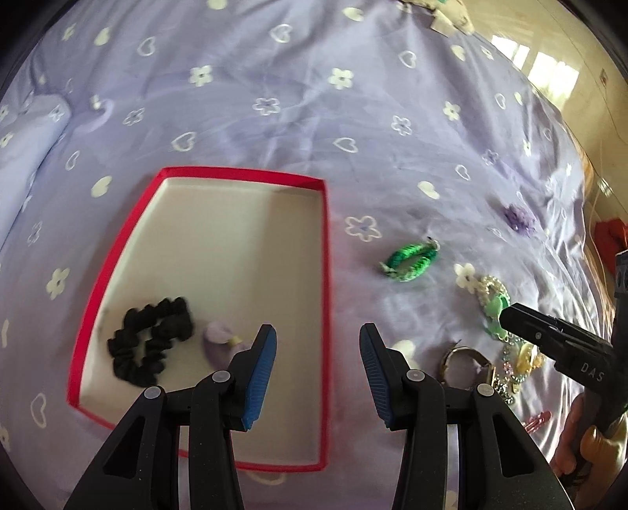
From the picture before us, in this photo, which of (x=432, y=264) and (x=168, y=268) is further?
(x=432, y=264)

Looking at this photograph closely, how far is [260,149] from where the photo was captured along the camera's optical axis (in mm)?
305

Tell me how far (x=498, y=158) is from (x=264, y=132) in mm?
511

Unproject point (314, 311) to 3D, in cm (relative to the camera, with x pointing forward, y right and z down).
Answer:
(21.0, -0.3, 3.7)

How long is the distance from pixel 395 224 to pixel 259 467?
283 mm

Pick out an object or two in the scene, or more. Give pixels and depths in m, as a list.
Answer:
- black scrunchie [151,339]: 0.147 m
- red-rimmed tray [236,173]: 0.264 m

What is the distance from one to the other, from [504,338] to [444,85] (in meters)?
0.472

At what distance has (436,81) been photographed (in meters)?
0.332

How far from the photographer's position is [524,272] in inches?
10.88

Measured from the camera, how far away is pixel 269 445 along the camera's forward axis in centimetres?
14.2

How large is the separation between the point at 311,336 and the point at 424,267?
14.0 cm

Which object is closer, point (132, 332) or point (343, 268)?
point (132, 332)

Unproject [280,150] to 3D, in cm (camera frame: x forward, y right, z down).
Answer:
(30.8, -5.2, -16.6)

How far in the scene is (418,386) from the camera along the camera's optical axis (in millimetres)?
68

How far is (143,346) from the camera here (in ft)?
0.504

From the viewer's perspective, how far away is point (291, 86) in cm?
31.7

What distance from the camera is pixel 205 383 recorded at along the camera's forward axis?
69 mm

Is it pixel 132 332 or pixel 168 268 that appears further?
pixel 168 268
